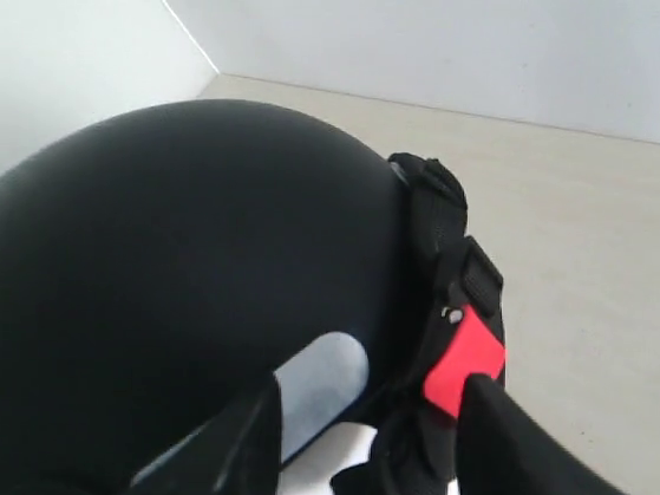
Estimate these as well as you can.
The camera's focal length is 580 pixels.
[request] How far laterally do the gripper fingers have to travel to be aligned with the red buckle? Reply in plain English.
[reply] It's 1.1 inches right.
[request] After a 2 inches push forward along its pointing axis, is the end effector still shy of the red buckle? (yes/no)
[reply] no
